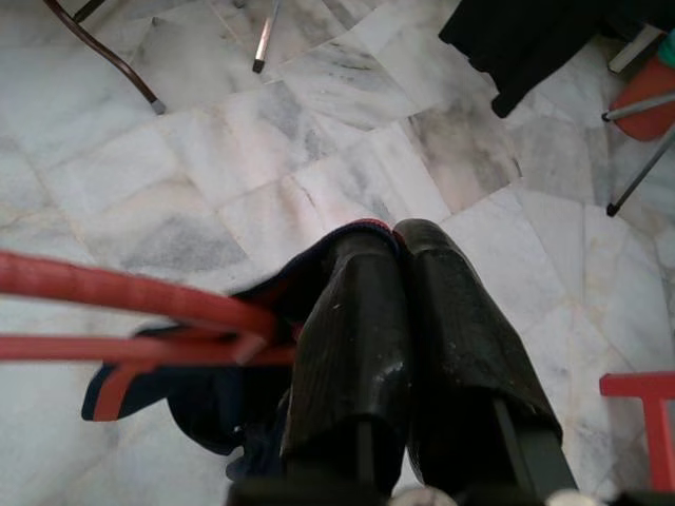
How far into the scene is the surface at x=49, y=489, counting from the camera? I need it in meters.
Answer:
Around 0.631 meters.
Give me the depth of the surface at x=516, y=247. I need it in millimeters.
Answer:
Maybe 1015 millimeters.
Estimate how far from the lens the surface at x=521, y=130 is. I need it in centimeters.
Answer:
120.8 centimeters, roughly.
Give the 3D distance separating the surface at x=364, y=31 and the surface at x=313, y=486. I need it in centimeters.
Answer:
Around 134.8 centimeters, point to point.
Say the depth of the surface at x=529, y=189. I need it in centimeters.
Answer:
111.1 centimeters from the camera.
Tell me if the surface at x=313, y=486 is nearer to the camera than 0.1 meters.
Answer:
yes
